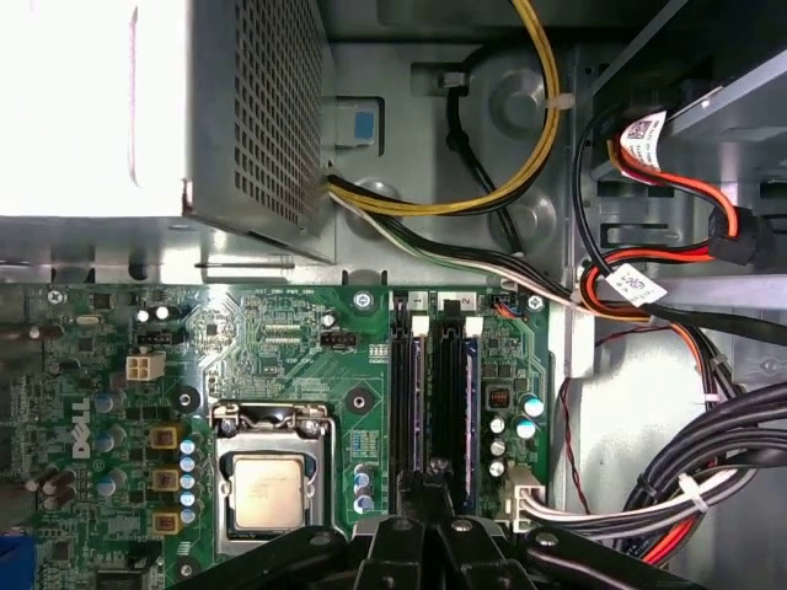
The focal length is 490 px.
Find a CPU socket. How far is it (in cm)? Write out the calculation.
Position in the image: (274, 455)
Opposite edges: (215, 478), (332, 478)
Apparent size = 332 - 215 = 117 px
Physical size ≈ 4.9 cm
Distance = focal length × physical size / apparent size = 490 × 4.9 / 117 = 20.5 cm
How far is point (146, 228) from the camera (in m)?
0.082
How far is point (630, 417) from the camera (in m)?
0.222
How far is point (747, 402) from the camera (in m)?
0.150
